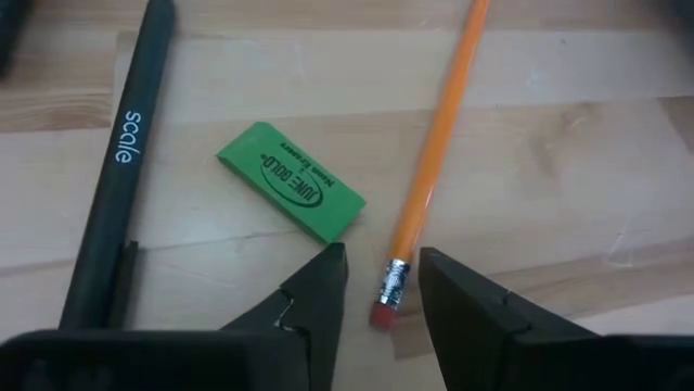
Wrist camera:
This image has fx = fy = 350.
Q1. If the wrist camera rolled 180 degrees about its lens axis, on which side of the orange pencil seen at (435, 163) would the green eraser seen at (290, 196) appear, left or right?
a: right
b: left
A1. a

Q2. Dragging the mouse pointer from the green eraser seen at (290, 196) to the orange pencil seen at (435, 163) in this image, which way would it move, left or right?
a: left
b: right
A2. b

